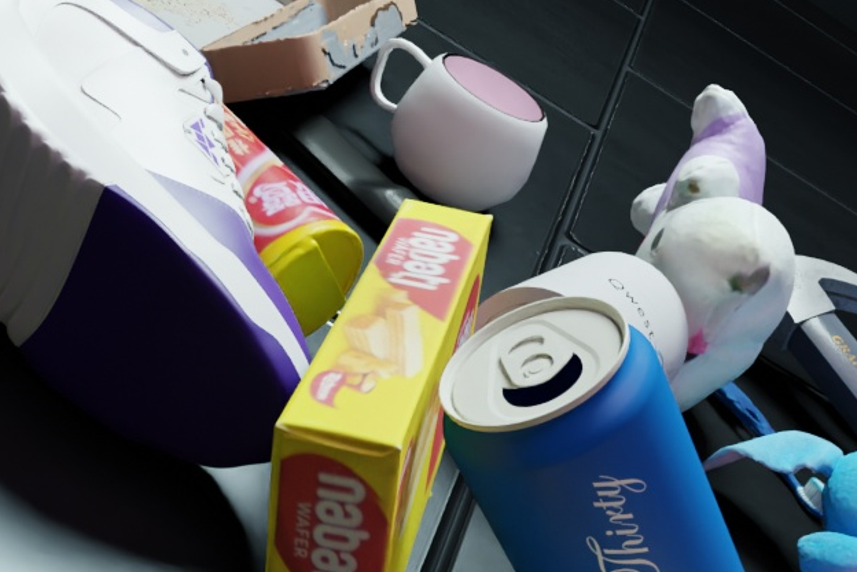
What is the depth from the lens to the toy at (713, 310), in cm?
74.0
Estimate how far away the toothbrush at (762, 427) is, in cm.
74.9
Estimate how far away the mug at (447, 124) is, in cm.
77.4
